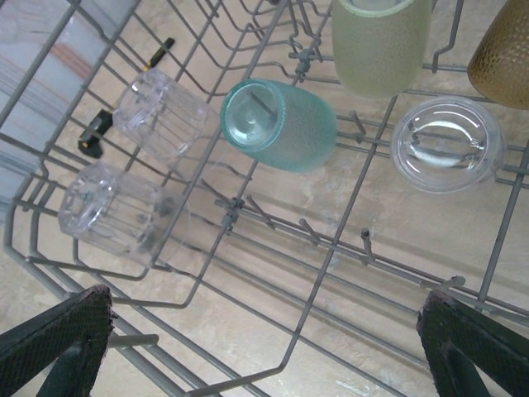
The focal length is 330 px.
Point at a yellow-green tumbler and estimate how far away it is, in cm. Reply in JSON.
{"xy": [380, 41], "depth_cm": 23.4}
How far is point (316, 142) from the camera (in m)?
0.273
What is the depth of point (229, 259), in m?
0.348
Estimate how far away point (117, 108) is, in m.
0.306
